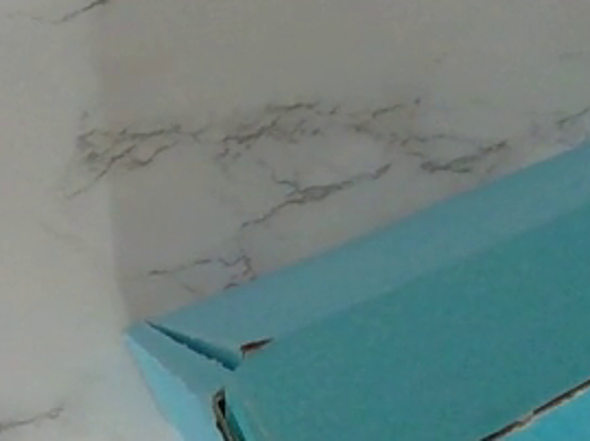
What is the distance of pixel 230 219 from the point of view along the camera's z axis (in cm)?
23.3

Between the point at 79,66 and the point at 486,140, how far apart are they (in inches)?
4.67

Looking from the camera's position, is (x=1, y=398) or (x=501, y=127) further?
(x=501, y=127)

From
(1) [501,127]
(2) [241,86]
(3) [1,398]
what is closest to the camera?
(3) [1,398]

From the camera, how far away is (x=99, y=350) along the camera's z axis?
218 mm

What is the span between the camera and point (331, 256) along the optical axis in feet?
0.729

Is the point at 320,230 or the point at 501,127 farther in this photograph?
the point at 501,127

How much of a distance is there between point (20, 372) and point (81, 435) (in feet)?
0.072

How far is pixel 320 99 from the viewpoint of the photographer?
245 millimetres

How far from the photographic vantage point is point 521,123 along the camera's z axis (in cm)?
26.3

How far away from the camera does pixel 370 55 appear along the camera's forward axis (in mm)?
251

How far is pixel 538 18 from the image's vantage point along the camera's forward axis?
27.0 cm

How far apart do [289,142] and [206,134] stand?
0.023 meters

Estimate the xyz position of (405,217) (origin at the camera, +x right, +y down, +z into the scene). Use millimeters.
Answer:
(32, -1, 247)

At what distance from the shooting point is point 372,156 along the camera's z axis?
0.811 feet

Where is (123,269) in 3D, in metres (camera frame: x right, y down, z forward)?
(-0.044, 0.013, 0.223)

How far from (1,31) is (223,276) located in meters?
0.084

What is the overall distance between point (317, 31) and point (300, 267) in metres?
0.070

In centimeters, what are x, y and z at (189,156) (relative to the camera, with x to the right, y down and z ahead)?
(-2.8, -1.7, 23.2)

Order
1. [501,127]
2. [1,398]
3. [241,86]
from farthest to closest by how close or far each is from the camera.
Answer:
[501,127] → [241,86] → [1,398]

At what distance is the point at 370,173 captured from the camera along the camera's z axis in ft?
0.808

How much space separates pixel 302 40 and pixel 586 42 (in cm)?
9.4
